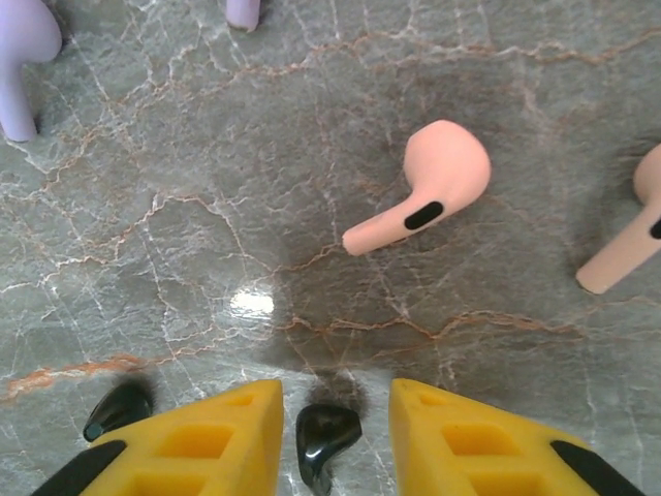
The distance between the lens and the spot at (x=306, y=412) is 102 mm.
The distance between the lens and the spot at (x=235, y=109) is 86 mm.
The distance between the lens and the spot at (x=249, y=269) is 97 mm.
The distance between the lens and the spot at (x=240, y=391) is 82 mm.
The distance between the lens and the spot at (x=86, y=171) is 98 mm.
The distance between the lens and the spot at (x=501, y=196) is 81 mm.
